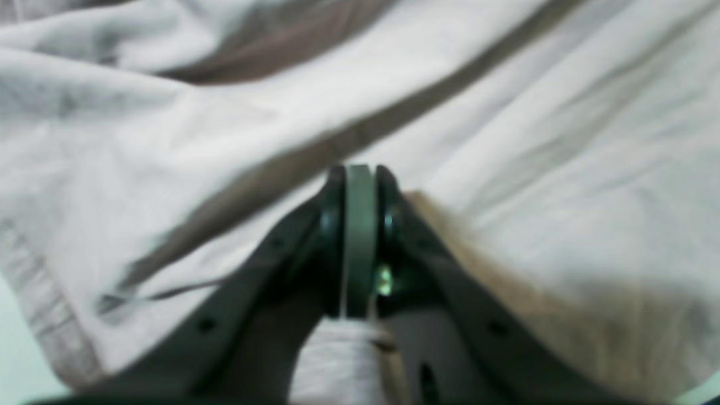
How far away does the spot at pixel (490, 257) sit from the point where this was shot, in cm? Return JSON. -> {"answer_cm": 14.4}
Can you tell how far the spot at pixel (691, 227) is from the camera, in cm? Return JSON. -> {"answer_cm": 12.8}
Depth of the spot at pixel (427, 81) from the viewer, in cm? Return JSON. -> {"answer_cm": 12.6}
At what distance from the camera does the spot at pixel (329, 18) appear, in cm? Return JSON. -> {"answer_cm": 12.9}
Which is closer: the spot at pixel (265, 291), the spot at pixel (357, 19)? Return JSON. -> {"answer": "spot at pixel (265, 291)"}
